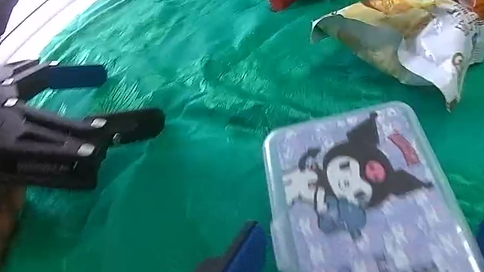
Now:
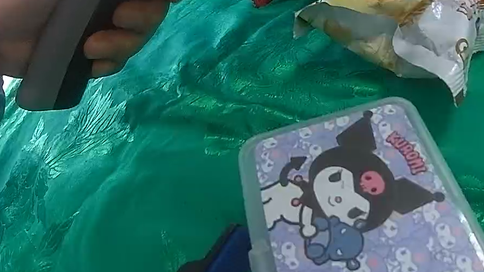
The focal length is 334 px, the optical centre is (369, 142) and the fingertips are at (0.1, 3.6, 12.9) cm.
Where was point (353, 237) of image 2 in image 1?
[357, 214]
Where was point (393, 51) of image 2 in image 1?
[397, 60]
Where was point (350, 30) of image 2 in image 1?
[360, 39]
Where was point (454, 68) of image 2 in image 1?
[449, 78]
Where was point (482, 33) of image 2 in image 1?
[478, 46]
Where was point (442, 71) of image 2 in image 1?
[439, 81]
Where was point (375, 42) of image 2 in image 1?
[382, 51]
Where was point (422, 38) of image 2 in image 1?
[423, 50]
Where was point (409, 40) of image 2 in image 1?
[412, 51]
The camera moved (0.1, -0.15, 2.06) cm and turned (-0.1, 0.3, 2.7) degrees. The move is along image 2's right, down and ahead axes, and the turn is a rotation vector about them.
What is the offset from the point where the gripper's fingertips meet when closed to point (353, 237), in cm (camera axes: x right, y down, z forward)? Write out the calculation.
Match in image 1: (357, 214)
Lens distortion: small
Without the rotation = (357, 214) rotated by (0.1, -0.3, -2.7) degrees = (359, 214)
Parallax in y = 214 - 237 = -23 px
Pixels from centre = 214 - 142 = 72 px
Depth = (focal length * move down - pixels from centre * move ahead) / parallax = (334 * (-0.15) - 72 * 2.06) / (-23) = (-50.1 - 148.32) / (-23) = -198.42 / (-23) = 8.6 cm
Right of the camera = (x - centre x) * depth / focal length = (353 - 369) * 8.6 / 334 = -0.4 cm
Down from the camera = (y - centre y) * depth / focal length = (237 - 142) * 8.6 / 334 = 2.4 cm
Offset = (right, down, depth) - fingertips = (-0.4, 2.4, 8.6) - (0.1, 3.6, 12.9) = (-0.5, -1.2, -4.3) cm
Would closing now pinch that exact spot? no
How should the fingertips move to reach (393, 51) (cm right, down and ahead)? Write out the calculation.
Match in image 1: (397, 60)
Lens distortion: small
Without the rotation = (397, 60) rotated by (0.1, -0.3, -2.7) degrees = (391, 58)
Parallax in y = 58 - 51 = 7 px, too small to triangulate
Depth by eye ~ 14.6 cm
Right of the camera = (x - centre x) * depth / focal length = (393 - 369) * 14.6 / 334 = 1.0 cm
Down from the camera = (y - centre y) * depth / focal length = (51 - 142) * 14.6 / 334 = -4.0 cm
Offset = (right, down, depth) - fingertips = (1.0, -4.0, 14.6) - (0.1, 3.6, 12.9) = (0.9, -7.6, 1.7) cm
Would closing now pinch that exact spot? no
